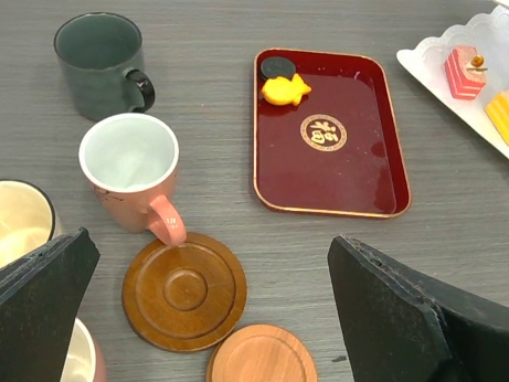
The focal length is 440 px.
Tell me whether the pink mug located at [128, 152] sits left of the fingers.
yes
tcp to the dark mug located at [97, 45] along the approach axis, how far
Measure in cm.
35.9 cm
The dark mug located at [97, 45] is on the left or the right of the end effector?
left
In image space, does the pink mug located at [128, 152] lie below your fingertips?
no
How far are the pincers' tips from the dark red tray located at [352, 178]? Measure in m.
0.365 m
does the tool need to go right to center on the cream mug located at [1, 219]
no
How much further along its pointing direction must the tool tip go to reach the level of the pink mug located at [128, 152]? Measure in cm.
20.8 cm
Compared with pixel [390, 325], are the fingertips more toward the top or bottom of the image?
top
